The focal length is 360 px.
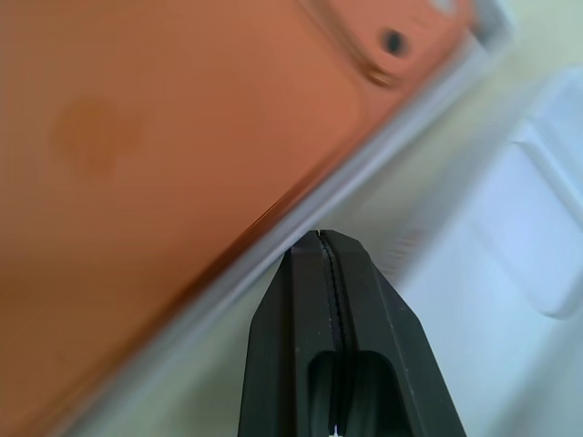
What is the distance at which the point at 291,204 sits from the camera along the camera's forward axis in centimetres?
8.6

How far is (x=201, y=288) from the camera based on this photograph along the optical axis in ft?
0.255

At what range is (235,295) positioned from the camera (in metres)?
0.082

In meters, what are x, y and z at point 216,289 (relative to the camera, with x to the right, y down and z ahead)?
(-0.016, 0.016, 0.079)

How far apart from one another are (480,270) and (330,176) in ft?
0.200

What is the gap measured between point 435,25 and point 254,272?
3.21 inches

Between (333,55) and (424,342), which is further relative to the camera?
(333,55)

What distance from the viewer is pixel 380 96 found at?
9.4 centimetres

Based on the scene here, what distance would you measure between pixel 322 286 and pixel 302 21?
6.4 cm

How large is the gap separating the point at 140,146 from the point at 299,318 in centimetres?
4.9

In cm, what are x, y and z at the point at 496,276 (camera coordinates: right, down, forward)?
(6.8, 1.9, 11.5)

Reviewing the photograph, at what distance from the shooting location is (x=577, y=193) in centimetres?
12.7

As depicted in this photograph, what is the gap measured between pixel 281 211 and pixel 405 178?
47mm

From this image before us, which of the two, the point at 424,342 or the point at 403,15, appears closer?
the point at 424,342

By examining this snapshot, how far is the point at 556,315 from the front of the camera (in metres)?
0.123

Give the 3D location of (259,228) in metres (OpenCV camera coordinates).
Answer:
(-0.006, 0.002, 0.083)

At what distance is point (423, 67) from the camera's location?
0.317ft

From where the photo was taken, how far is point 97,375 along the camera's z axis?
72mm

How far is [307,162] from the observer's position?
0.283 feet

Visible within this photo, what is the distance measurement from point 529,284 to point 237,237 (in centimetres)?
10.3
